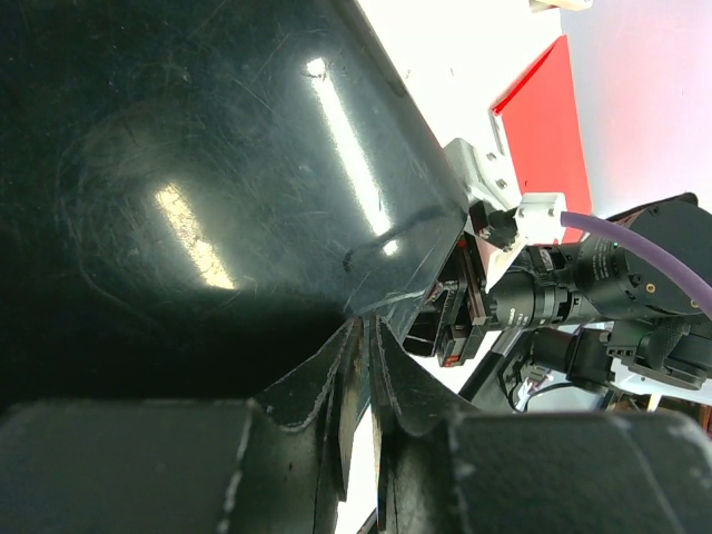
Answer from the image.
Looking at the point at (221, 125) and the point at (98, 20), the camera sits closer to the point at (98, 20).
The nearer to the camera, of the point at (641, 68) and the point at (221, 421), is the point at (221, 421).
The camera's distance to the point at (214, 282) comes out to 11.5 centimetres.
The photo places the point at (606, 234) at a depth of 17.9 centimetres.
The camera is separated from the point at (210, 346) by 11.7 centimetres.
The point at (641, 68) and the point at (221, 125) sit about 73.1 centimetres from each other.
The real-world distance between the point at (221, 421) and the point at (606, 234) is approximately 18.5 centimetres.
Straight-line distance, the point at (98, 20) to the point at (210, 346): 7.9 centimetres.
